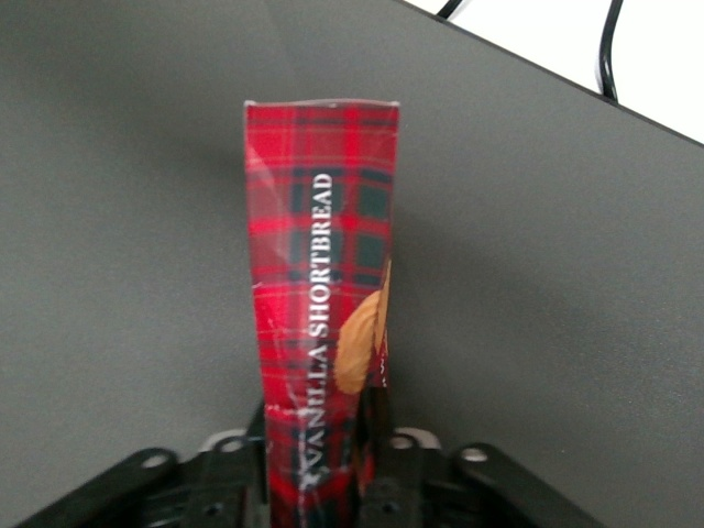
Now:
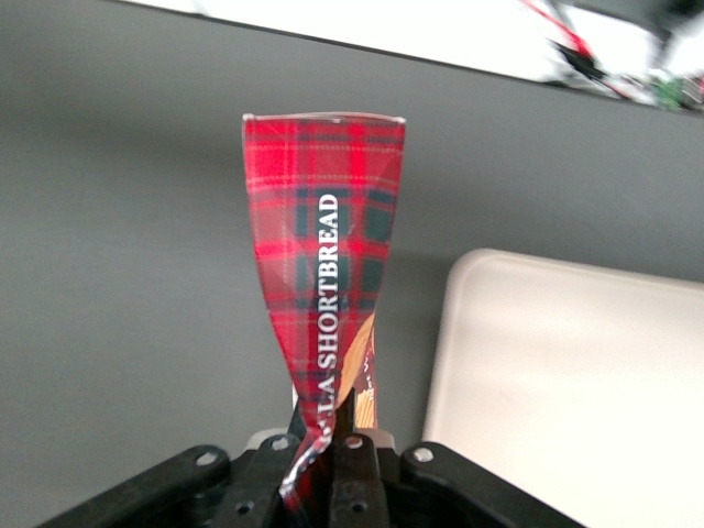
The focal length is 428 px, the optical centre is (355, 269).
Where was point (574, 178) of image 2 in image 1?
out of view
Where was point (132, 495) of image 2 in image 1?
on the gripper
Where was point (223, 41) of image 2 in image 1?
[641, 150]
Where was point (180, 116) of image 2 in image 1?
[548, 247]
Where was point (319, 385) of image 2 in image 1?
moved
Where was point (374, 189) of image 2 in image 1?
moved
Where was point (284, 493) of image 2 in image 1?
on the gripper
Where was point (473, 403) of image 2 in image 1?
out of view
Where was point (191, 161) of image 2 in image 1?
[548, 325]
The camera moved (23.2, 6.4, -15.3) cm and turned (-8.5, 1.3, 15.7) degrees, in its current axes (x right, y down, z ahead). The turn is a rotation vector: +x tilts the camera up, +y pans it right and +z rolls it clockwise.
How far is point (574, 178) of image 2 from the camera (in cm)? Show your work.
In image 1: out of view, so can't triangulate
Depth ≈ 39.0 cm
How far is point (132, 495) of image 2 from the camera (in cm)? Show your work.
In image 1: it moves with the camera, so can't triangulate
Depth ≈ 9.5 cm
